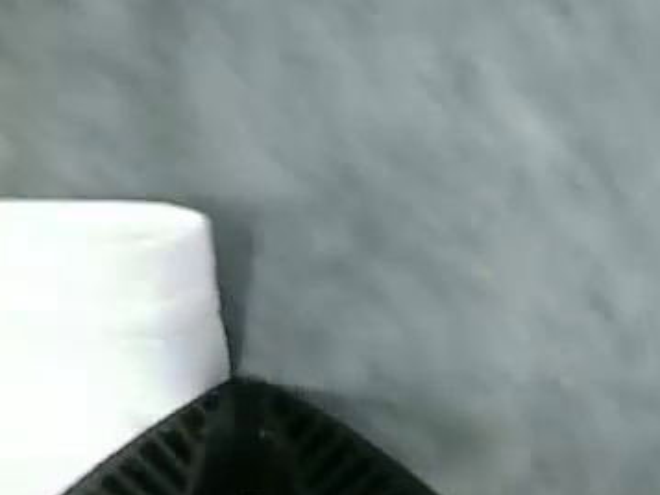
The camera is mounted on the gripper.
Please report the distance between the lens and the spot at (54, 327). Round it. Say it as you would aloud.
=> Eleven centimetres.
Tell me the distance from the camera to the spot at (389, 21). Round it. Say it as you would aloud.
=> Nine centimetres.
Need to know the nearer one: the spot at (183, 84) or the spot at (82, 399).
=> The spot at (183, 84).
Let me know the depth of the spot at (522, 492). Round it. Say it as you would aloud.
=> Twelve centimetres.
